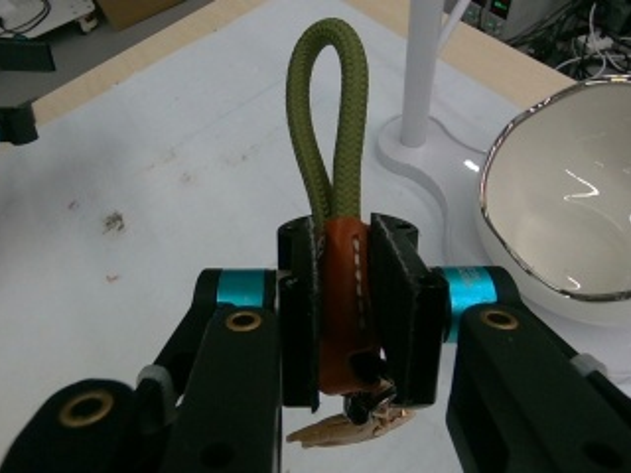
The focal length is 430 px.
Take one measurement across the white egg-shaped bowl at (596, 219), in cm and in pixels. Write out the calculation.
Physical span ~ 13.2 cm
Edges: (597, 79), (597, 324)
Apparent span = 324 - 79 = 245 px
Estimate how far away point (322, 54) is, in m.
0.443
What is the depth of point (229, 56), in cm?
46.7
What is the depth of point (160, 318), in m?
0.317
